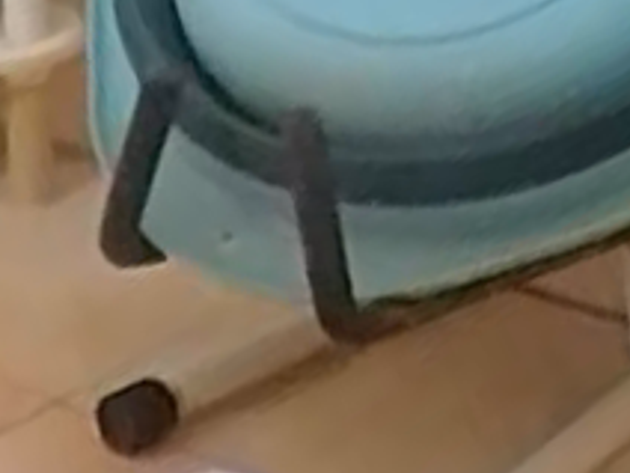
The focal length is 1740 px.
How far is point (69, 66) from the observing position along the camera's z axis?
1154 millimetres

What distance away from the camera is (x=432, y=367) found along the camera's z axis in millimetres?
1003

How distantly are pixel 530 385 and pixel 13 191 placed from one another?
40.3cm

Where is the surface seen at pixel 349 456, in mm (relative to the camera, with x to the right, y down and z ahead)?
(20, 124, 989)

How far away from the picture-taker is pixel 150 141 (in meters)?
0.757

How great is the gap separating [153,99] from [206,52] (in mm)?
58

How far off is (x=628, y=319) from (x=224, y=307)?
0.280 metres

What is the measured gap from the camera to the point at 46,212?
3.839 feet

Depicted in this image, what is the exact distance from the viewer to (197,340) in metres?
1.094

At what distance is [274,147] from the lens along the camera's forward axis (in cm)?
74.4

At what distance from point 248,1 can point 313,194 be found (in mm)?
141

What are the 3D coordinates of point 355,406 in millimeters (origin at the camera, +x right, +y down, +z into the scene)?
(23, 98, 1011)

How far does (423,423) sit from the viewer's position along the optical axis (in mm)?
980

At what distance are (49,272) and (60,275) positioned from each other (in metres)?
0.015

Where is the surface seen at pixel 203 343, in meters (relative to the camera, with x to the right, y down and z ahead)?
(-0.068, 0.066, 1.090)

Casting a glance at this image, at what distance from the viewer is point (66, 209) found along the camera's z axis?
3.822 feet

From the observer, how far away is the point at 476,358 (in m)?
0.988
